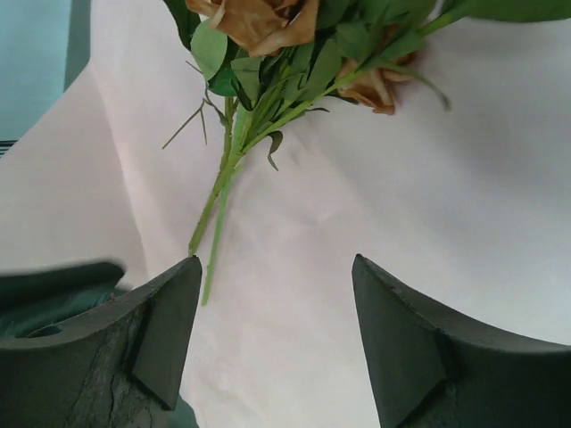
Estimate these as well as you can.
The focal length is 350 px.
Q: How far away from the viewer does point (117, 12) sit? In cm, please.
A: That's 36.1 cm.
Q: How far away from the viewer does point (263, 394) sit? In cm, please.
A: That's 33.0 cm.
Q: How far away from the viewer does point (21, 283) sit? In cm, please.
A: That's 17.4 cm.
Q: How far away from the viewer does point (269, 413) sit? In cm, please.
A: That's 32.9 cm.
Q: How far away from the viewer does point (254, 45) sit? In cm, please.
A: That's 16.4 cm.
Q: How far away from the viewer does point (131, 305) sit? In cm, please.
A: That's 9.0 cm.
